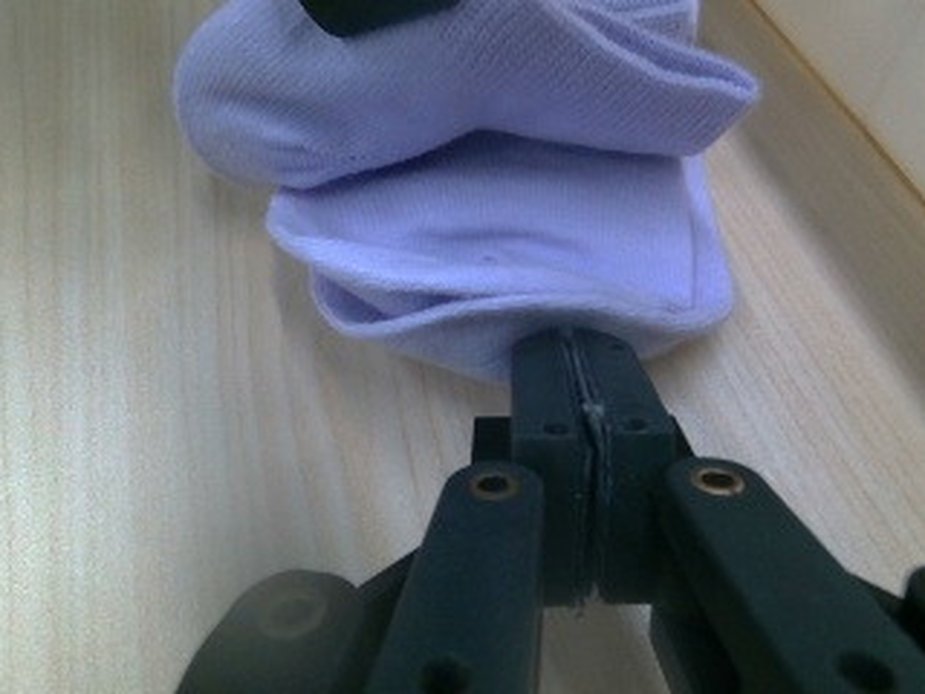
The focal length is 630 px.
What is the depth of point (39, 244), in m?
0.136
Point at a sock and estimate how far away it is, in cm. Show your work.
Location: (310, 108)
Edge pixels: (174, 93), (755, 93)
Span in the image = 755 - 174 = 581 px
Actual span ≈ 9.4 cm
Distance = focal length · actual span / span in the image = 630 · 9.4 / 581 = 10.2 cm
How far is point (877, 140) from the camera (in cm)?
13.6
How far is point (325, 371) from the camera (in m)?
0.120
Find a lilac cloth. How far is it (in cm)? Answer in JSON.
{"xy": [550, 91], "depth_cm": 9.9}
